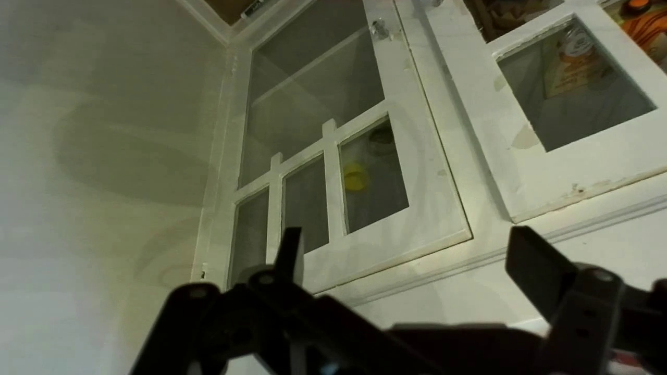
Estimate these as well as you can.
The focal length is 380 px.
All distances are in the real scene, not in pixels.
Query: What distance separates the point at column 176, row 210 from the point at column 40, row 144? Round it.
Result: They're about 25 cm apart.
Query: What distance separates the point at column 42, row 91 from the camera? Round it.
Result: The point at column 42, row 91 sits about 64 cm away.
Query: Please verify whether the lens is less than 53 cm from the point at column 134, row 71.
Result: no
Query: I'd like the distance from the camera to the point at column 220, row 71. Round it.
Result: It's about 111 cm away.
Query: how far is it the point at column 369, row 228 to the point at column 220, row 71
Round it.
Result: The distance is about 80 cm.
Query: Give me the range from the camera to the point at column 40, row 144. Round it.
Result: 60 cm, roughly.
